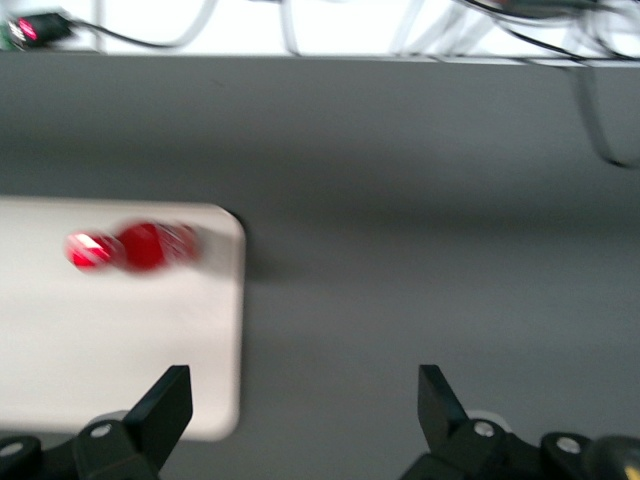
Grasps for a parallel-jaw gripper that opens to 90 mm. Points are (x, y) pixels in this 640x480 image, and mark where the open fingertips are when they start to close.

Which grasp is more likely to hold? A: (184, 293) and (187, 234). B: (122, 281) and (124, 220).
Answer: B

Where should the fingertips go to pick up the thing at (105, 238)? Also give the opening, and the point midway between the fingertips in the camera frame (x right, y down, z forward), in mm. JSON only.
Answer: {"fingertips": [[124, 281], [125, 220]], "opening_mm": 53, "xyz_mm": [-170, 9, 326]}

